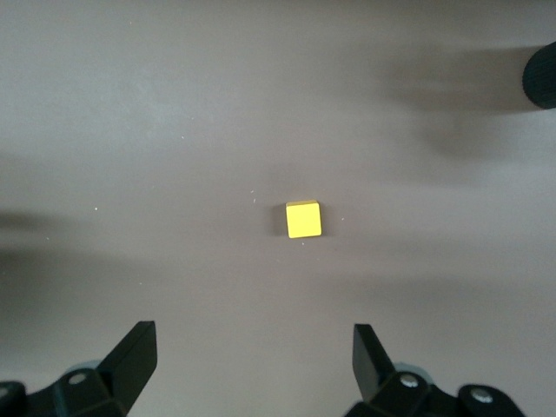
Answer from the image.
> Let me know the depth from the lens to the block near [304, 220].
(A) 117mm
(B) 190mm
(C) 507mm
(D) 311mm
(C) 507mm
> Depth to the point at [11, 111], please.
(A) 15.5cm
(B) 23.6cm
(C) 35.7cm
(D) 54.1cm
(D) 54.1cm
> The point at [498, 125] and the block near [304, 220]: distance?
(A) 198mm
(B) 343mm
(B) 343mm
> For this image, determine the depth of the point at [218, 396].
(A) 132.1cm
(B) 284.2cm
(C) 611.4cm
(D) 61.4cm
(D) 61.4cm
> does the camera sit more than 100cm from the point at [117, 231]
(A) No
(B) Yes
(A) No
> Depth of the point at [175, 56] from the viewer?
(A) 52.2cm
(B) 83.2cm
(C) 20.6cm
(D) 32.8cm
(A) 52.2cm
